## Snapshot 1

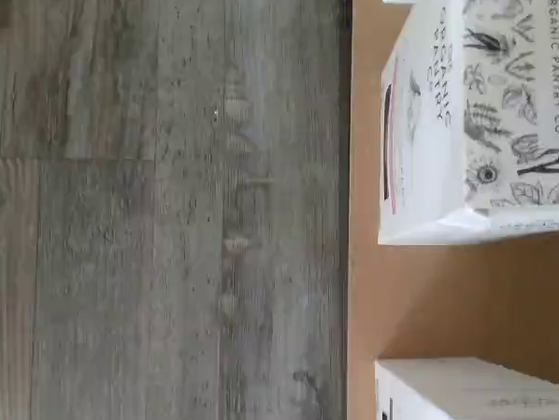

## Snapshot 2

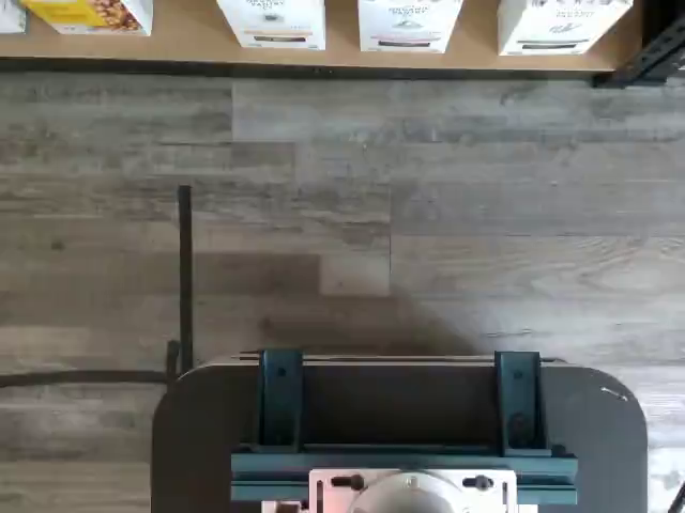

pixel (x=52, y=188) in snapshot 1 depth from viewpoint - 0.453 m.
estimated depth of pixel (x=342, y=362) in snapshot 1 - 0.436 m.
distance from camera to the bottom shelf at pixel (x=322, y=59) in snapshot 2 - 0.926 m.
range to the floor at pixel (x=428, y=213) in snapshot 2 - 0.987 m.
